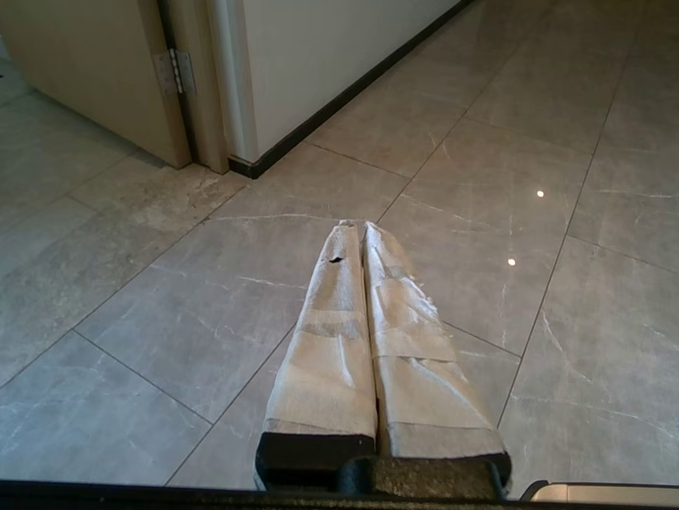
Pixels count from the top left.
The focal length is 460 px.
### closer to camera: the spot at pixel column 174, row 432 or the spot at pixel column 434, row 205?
The spot at pixel column 174, row 432

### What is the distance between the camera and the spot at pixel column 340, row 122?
150.3 cm

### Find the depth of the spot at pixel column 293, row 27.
116.8 cm

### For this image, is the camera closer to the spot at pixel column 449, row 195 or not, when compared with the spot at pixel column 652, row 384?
No

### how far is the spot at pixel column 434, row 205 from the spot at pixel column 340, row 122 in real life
48.6 cm

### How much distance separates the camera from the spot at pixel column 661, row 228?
118.7 cm

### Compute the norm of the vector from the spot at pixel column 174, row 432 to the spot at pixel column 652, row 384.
85.9 cm

